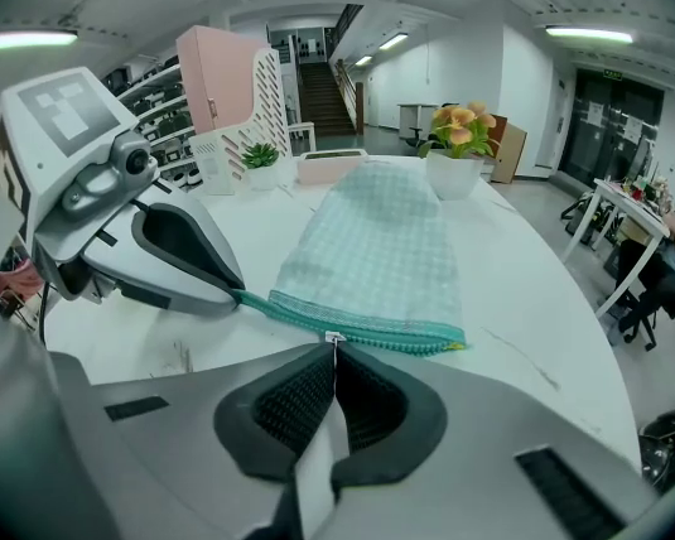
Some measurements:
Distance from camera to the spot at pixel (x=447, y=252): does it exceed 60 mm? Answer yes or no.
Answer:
Yes
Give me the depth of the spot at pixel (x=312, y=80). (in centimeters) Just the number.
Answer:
315
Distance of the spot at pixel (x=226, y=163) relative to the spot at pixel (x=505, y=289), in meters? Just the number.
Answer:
0.45
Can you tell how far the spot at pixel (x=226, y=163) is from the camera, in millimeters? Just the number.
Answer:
294
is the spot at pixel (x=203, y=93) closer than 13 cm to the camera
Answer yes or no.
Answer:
No
